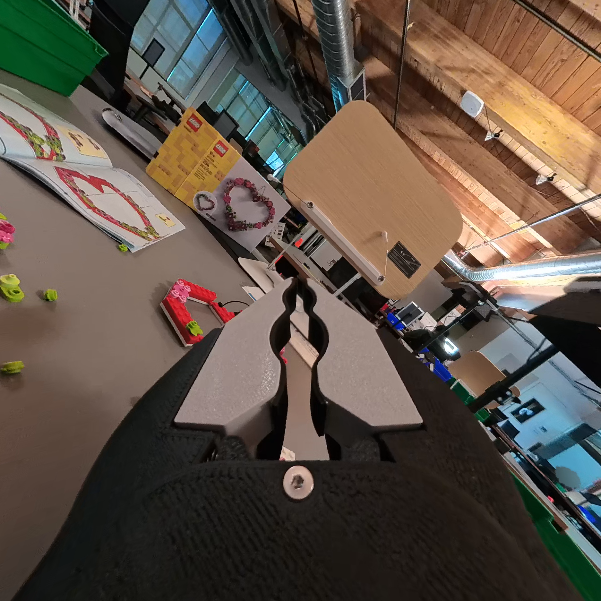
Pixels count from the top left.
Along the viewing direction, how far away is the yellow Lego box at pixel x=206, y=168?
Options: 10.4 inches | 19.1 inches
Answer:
19.1 inches
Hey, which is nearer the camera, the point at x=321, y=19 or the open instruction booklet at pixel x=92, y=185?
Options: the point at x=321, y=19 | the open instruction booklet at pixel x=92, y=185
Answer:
the open instruction booklet at pixel x=92, y=185
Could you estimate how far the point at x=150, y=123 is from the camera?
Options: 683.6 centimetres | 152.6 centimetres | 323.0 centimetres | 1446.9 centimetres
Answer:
323.0 centimetres
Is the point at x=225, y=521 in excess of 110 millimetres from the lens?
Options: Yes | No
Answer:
No
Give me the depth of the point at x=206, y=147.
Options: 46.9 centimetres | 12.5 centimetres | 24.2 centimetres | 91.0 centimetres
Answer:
46.9 centimetres
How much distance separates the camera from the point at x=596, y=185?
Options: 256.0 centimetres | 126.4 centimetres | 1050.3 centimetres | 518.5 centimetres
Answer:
256.0 centimetres
